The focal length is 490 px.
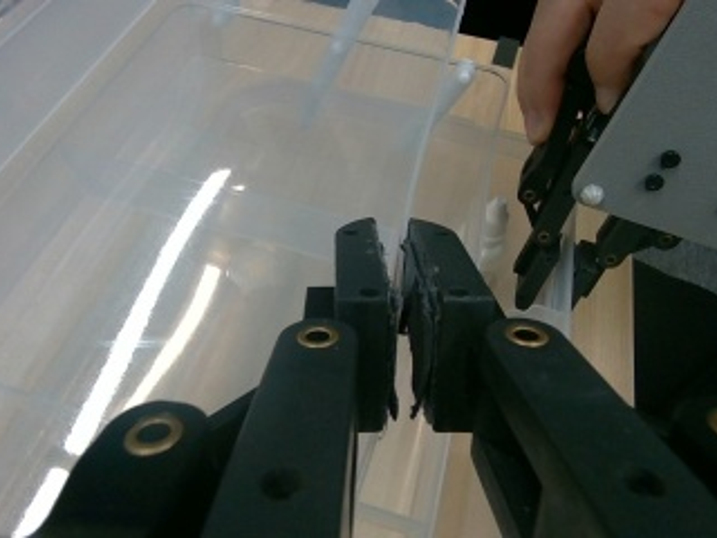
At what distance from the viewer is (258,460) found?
0.053 m

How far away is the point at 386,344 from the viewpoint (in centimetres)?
8.7

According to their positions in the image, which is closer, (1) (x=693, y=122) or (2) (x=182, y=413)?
(2) (x=182, y=413)

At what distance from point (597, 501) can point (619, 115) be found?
113 mm

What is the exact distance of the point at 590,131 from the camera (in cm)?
17.7

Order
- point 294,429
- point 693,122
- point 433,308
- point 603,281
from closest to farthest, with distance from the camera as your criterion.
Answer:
1. point 294,429
2. point 433,308
3. point 693,122
4. point 603,281

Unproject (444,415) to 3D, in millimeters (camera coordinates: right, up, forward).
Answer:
(16, -27, 88)

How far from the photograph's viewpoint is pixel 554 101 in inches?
7.00

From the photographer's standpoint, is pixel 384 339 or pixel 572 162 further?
pixel 572 162

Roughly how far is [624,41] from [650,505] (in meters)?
0.141

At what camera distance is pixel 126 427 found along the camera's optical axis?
5.9 centimetres

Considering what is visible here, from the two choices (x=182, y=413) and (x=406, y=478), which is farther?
(x=406, y=478)

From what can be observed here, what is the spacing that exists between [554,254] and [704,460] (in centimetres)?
17.7

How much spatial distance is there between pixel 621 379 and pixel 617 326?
3.7cm

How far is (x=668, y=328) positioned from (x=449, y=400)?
1.250ft

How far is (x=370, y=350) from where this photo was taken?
0.282ft

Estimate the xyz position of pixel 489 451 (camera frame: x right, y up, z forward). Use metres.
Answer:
(0.021, -0.029, 0.078)

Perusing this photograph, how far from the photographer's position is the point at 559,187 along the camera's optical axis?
20.0 cm

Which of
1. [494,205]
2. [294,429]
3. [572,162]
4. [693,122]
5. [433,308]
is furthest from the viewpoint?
[494,205]

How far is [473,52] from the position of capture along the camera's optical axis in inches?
18.25

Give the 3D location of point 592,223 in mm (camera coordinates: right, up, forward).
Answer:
(173, 34, 359)

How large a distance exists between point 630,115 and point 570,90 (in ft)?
0.180

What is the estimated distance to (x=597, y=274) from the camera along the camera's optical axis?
22.6 cm
